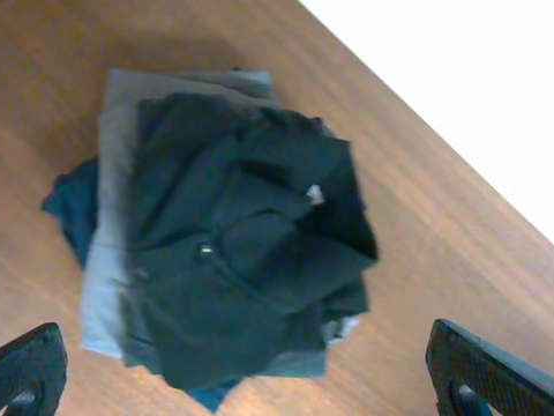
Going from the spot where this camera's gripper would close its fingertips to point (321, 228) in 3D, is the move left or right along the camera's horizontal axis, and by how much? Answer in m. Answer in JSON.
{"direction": "right", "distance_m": 0.048}

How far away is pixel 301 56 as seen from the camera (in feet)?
1.77

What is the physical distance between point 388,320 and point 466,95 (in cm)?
33.0

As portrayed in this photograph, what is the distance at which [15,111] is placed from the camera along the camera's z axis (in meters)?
0.37

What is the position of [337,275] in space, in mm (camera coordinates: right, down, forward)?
(51, 58, 324)

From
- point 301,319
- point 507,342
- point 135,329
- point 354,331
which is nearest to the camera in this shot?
point 135,329

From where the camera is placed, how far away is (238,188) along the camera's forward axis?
0.953 feet

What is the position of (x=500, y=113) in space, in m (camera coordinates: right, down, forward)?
(0.307, -0.130, 0.536)

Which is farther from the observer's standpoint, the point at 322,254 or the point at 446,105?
the point at 446,105

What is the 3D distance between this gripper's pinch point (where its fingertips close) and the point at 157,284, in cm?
17.8

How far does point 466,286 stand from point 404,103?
28.6 centimetres

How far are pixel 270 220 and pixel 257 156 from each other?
0.05 meters

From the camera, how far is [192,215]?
0.27m

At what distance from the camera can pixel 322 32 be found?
22.28 inches

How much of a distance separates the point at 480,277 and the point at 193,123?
47.9 centimetres

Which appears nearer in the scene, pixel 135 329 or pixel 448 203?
pixel 135 329

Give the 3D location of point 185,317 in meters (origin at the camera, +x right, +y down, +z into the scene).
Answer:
(-0.066, 0.078, 0.263)

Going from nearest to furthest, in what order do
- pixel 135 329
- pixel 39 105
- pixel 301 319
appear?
pixel 135 329
pixel 301 319
pixel 39 105

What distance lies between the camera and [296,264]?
12.51 inches

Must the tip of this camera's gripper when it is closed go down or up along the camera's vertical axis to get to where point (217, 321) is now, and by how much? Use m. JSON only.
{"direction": "down", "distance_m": 0.049}

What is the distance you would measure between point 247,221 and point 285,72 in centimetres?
30.1

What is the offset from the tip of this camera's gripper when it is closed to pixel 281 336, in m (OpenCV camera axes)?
(0.011, 0.070, 0.208)

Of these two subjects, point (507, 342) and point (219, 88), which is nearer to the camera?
point (219, 88)

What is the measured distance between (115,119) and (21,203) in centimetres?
12.8

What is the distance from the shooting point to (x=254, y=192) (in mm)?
299

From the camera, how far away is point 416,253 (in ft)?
1.74

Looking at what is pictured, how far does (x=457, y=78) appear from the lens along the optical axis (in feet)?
1.74
